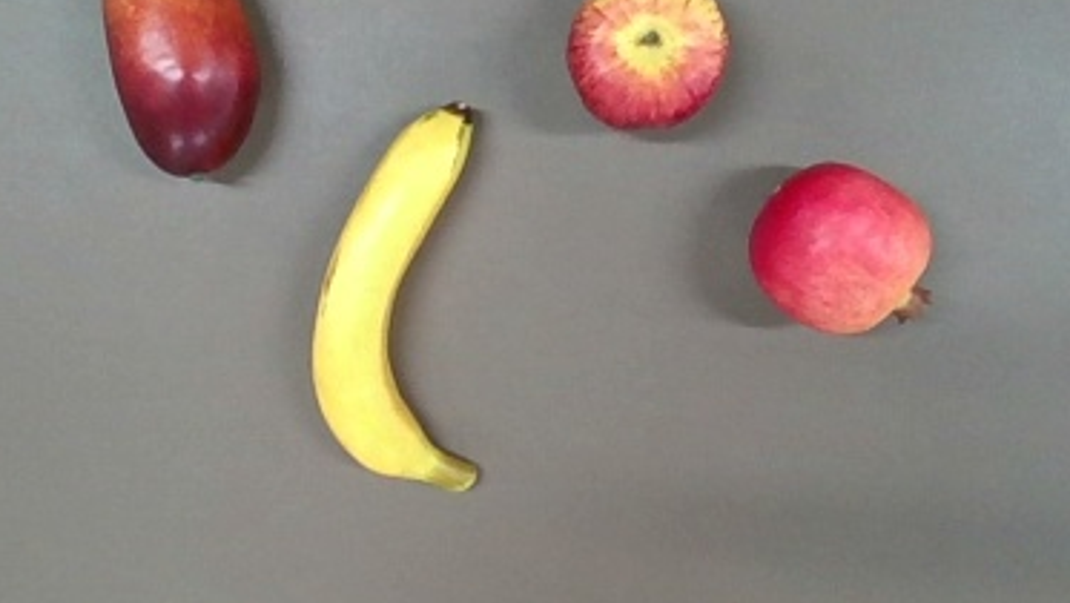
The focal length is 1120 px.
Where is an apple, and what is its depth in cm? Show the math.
Position in the image: (646, 38)
Edge pixels: (569, 47), (727, 47)
Size in pixels = 727 - 569 = 158 px
Actual size ≈ 6.8 cm
Depth = focal length * actual size / size in pixels = 1120 * 6.8 / 158 = 48.2 cm
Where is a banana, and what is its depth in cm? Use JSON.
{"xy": [368, 412], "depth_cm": 55.4}
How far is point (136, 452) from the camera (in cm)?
60.0
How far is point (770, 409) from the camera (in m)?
0.574
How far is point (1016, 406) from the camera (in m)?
0.566
